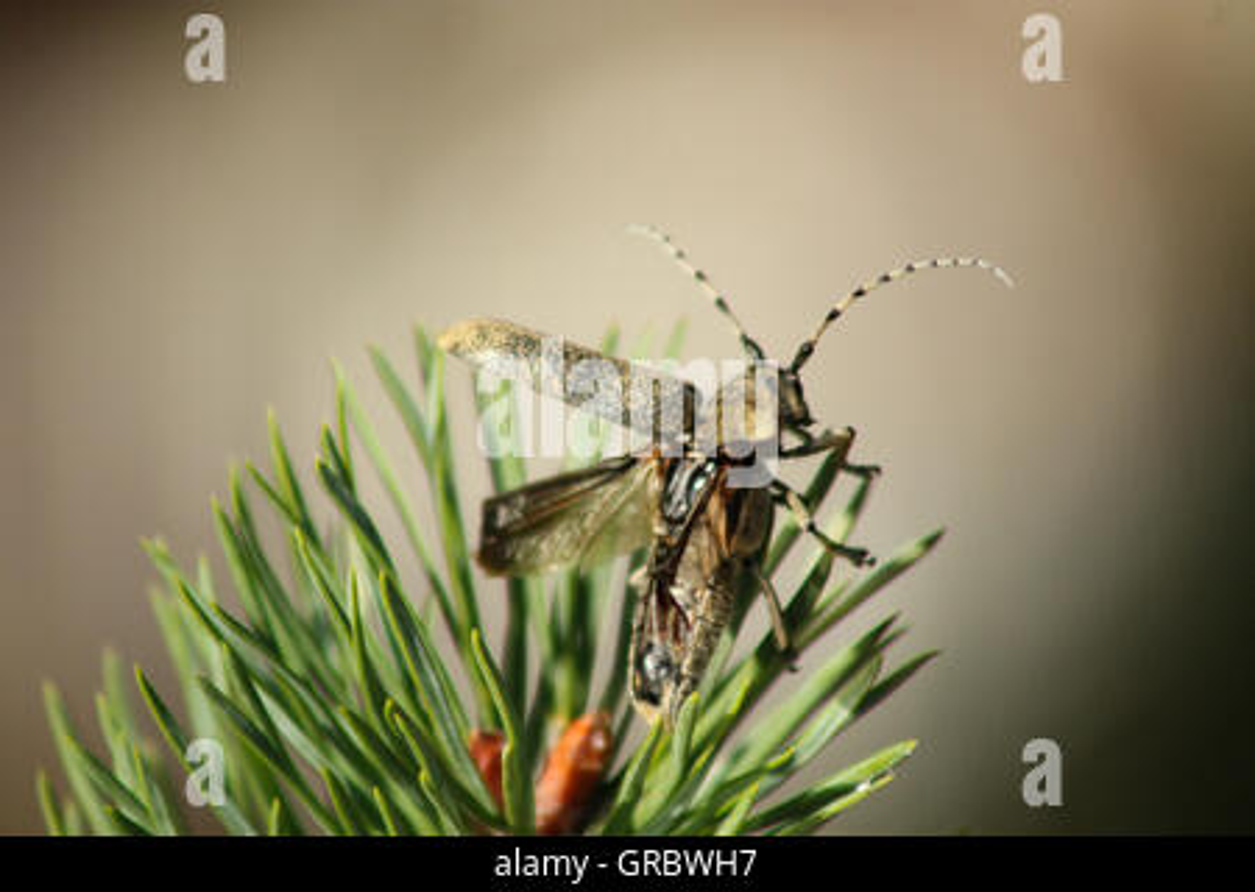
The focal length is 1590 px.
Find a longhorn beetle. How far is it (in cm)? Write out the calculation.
Location: (667, 483)
Edge pixels: (634, 701), (902, 266)
Apparent size = sqrt((902 - 634)^2 + (701 - 266)^2) = 511 px
True size: about 2.4 cm
Distance from the camera = focal length * true size / apparent size = 1590 * 2.4 / 511 = 7.5 cm
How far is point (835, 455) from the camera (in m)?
0.077
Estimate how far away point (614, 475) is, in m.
0.078
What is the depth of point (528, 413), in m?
0.084
